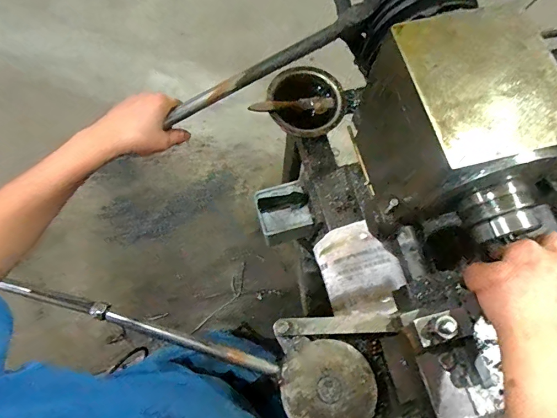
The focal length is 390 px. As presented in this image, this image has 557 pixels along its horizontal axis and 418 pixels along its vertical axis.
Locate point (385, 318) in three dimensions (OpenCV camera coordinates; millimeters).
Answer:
(119, 122, 431)

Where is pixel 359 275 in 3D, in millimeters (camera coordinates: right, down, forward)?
(128, 105, 608)

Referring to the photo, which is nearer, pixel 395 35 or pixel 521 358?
pixel 521 358

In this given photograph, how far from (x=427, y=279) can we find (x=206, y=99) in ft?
1.167

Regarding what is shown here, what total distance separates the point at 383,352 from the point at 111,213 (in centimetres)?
115.1

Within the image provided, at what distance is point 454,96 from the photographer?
383 mm

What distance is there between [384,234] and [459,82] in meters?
0.219

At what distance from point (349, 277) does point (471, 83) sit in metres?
0.339

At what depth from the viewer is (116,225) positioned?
1331 mm

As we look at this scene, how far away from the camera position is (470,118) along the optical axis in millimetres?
377

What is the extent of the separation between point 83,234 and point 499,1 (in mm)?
1281

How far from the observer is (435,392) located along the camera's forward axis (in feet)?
1.269

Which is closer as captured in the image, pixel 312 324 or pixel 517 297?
pixel 517 297

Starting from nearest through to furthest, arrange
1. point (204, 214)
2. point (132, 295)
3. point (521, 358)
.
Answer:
1. point (521, 358)
2. point (132, 295)
3. point (204, 214)

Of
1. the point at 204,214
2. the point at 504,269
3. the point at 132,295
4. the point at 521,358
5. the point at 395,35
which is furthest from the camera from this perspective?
the point at 204,214

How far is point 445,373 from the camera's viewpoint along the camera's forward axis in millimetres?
392

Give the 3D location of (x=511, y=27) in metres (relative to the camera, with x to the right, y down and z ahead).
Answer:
(0.251, -0.195, 0.415)

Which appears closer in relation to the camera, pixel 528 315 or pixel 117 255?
pixel 528 315

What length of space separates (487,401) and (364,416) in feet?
0.401

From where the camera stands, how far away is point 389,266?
1.945 feet

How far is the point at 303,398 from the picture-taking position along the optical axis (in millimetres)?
408

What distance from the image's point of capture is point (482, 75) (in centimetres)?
39.2

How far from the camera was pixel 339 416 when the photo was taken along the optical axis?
1.319 feet
